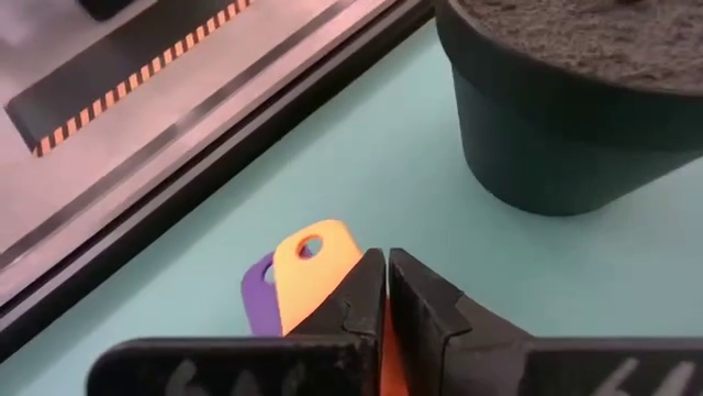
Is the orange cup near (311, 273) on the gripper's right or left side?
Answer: left
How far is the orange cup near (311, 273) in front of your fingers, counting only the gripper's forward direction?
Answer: roughly 5 millimeters
